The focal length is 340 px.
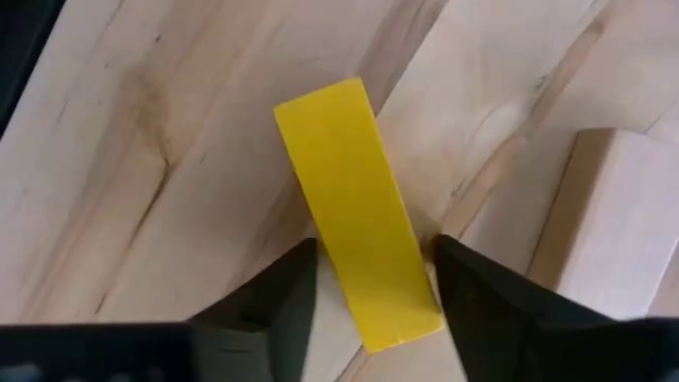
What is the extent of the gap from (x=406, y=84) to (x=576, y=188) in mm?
58

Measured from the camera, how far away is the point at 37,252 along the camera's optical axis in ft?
0.362

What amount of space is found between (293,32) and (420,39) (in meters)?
0.037

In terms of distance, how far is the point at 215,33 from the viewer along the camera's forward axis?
0.100 m

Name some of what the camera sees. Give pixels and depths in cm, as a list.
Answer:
- yellow bar (358, 208): 9.2 cm

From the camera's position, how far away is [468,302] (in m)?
0.081

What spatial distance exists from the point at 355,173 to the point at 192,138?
0.053 metres

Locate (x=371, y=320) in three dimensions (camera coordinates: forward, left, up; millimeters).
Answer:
(99, -7, -37)

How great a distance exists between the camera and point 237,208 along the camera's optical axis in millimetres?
108

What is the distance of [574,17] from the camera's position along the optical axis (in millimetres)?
99

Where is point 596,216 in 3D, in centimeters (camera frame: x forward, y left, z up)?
(9.7, -7.1, -0.7)

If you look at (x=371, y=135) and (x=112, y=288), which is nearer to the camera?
(x=371, y=135)

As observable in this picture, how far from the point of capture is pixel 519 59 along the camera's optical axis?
10.1 cm

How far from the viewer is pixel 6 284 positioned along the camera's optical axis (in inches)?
4.41

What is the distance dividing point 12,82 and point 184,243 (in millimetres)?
69

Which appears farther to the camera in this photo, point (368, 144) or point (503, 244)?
point (503, 244)

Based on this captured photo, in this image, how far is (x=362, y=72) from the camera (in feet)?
0.333
